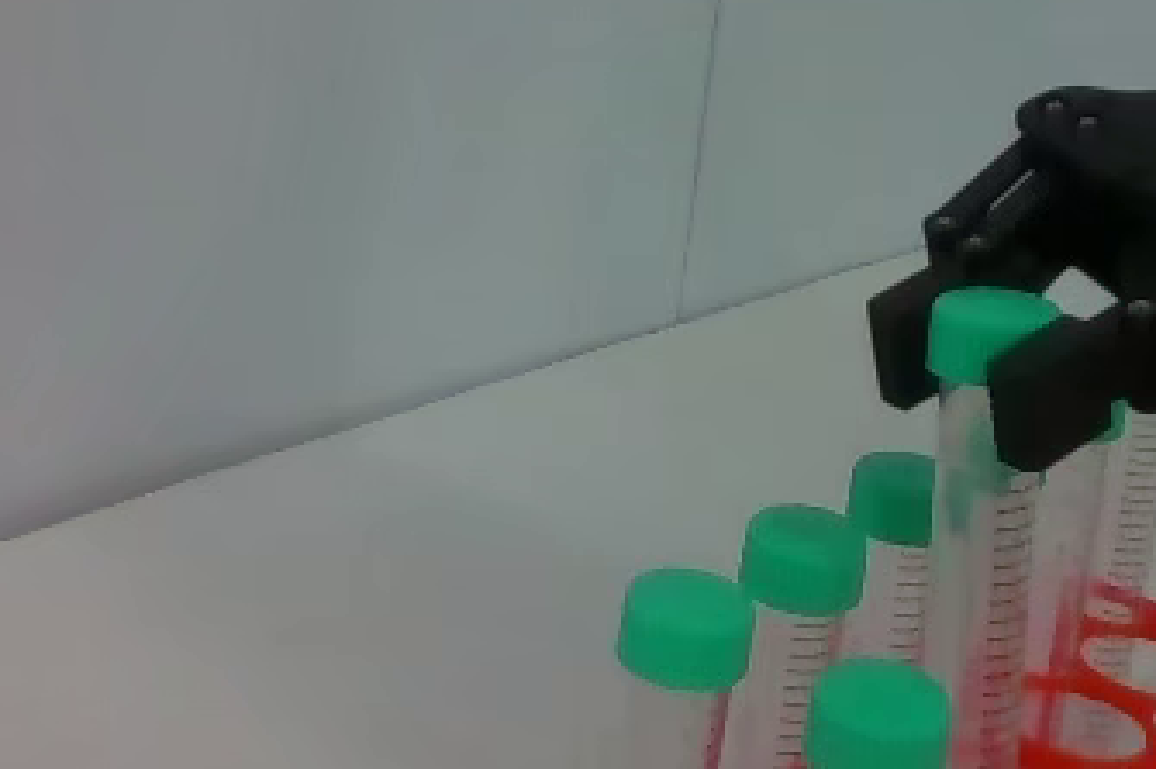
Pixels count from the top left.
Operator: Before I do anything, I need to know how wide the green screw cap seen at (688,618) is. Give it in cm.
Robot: 2.0 centimeters
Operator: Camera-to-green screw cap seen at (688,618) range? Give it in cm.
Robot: 32.3 centimeters
